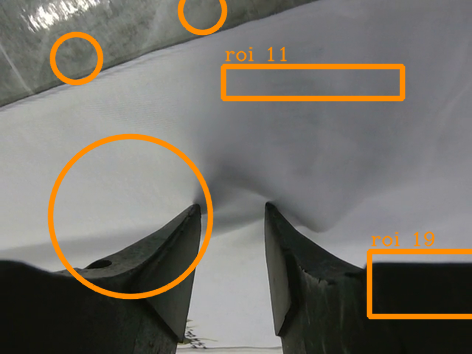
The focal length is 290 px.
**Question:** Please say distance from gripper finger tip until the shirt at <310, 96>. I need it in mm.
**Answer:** Approx. 71 millimetres

